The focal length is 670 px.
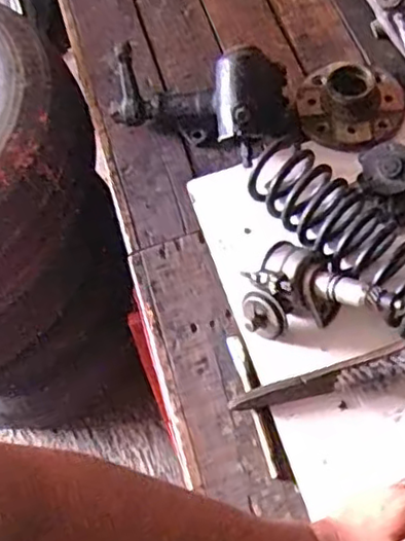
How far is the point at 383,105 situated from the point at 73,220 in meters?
0.464

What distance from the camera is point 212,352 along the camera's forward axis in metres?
0.770

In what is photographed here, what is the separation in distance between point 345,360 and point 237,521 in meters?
0.321

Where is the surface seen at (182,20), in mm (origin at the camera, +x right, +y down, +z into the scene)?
(-27, -374, 998)

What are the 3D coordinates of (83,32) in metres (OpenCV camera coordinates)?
(-0.180, -0.368, 1.046)

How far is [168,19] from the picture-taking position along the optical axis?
1006 mm

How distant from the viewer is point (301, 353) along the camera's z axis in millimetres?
745

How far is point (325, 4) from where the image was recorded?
0.962 metres

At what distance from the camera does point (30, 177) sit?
0.932m

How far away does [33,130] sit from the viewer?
92.6 centimetres

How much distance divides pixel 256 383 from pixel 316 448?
0.308 feet

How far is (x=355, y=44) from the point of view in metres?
0.951

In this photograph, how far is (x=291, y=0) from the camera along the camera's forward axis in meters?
0.991

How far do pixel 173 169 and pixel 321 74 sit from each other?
0.787ft

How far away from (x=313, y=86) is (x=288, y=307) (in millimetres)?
325

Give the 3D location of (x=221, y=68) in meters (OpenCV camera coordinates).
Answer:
(0.025, -0.250, 0.822)

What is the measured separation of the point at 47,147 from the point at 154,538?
2.084 feet

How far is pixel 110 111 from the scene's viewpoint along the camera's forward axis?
91.3 centimetres
